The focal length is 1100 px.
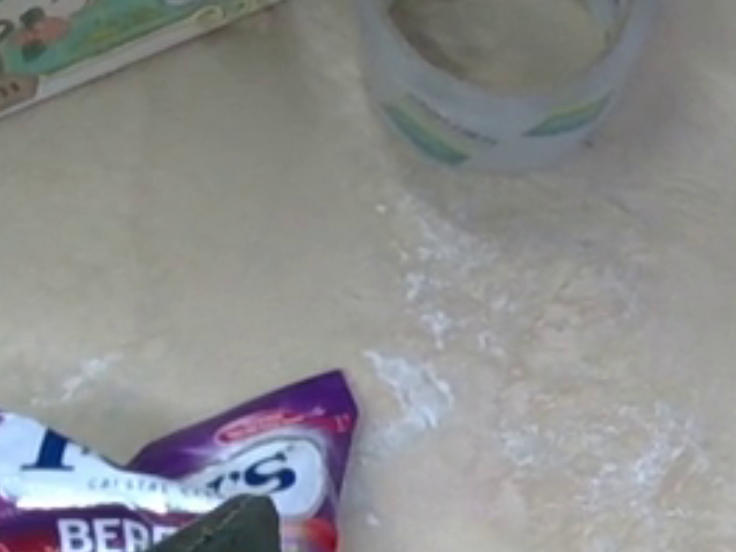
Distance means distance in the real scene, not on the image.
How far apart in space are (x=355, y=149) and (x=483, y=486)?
120 millimetres

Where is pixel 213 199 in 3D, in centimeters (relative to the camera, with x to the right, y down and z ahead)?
(-4.9, -2.4, 37.5)

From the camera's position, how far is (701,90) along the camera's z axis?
380 mm

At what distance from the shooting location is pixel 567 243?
0.366 metres

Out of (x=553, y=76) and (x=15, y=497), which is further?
(x=553, y=76)

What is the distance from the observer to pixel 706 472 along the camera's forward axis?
341mm

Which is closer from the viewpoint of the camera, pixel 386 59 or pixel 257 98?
pixel 386 59

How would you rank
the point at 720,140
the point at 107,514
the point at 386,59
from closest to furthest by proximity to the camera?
the point at 107,514 → the point at 386,59 → the point at 720,140

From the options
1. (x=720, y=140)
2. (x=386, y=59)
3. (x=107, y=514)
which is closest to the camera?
(x=107, y=514)

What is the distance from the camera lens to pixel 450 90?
33.5cm

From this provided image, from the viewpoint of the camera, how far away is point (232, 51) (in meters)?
0.390

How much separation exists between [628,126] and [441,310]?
9.2cm

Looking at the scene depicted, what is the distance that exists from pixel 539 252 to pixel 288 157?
3.48 inches

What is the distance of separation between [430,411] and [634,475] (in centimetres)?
6.9

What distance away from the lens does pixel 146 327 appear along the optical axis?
36.4cm

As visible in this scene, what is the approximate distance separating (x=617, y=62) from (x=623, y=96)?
4.3 centimetres

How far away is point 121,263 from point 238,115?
62 millimetres

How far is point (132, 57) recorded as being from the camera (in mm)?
386

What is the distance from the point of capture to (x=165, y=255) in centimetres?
37.0

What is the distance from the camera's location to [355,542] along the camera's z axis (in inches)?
13.42

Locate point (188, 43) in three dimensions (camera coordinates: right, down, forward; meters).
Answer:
(-0.058, -0.076, 0.391)

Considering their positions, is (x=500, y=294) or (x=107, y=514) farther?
(x=500, y=294)

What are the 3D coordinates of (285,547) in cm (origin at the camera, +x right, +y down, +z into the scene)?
(-2.2, 7.4, 30.0)
